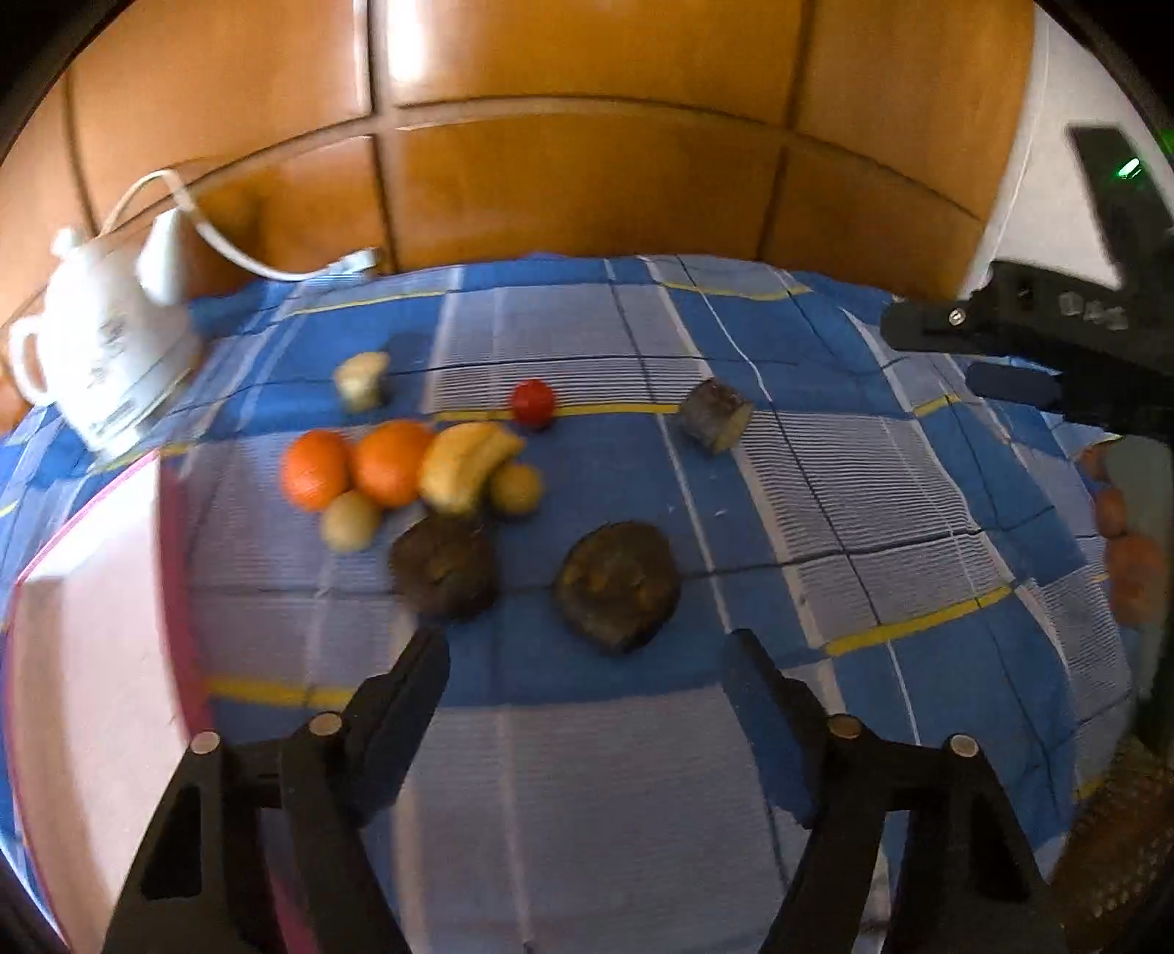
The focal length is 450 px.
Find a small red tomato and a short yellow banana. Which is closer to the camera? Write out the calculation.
Small red tomato: pixel (533, 402), depth ≈ 22.7 cm
Short yellow banana: pixel (470, 463), depth ≈ 17.9 cm
Comparison: 17.9 < 22.7
Closer to the camera: short yellow banana
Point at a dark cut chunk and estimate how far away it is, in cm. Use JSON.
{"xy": [716, 423], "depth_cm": 21.8}
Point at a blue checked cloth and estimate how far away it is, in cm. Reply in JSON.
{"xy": [918, 514], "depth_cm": 21.9}
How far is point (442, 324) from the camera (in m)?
0.298
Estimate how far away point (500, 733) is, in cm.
14.6
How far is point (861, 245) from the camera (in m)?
0.397
